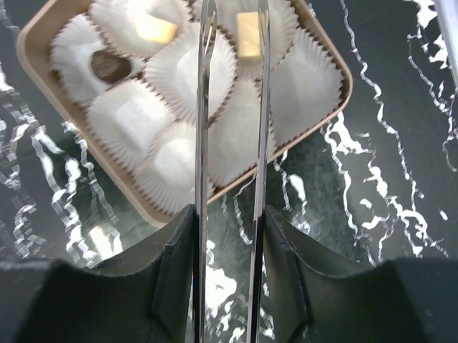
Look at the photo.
Projected onto the approach axis, the distance from the fingertips to the chocolate at x=156, y=29 comes to 0.15 meters.
Taken left-right from the claw, the chocolate at x=156, y=29 is located 0.06 meters to the left.
